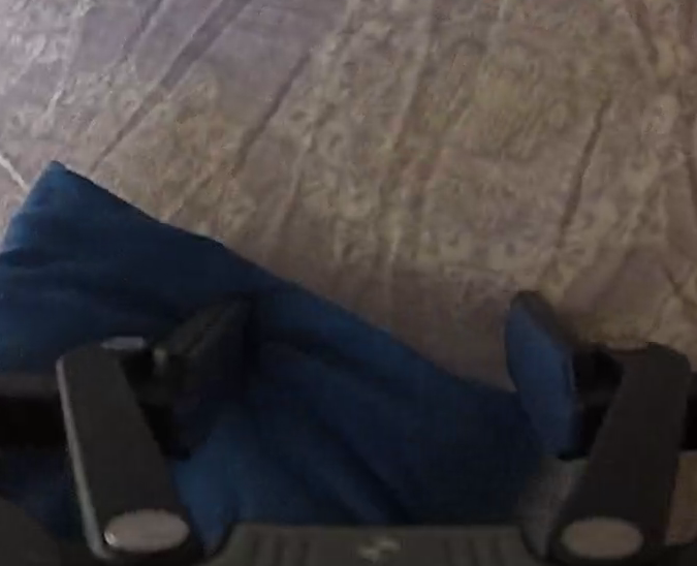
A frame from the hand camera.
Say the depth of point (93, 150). 212 millimeters
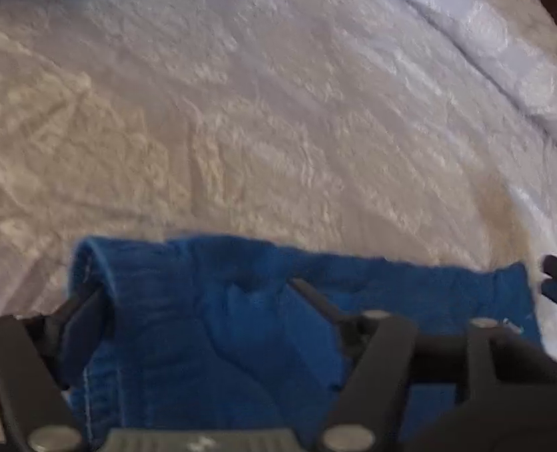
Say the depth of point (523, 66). 718 millimeters
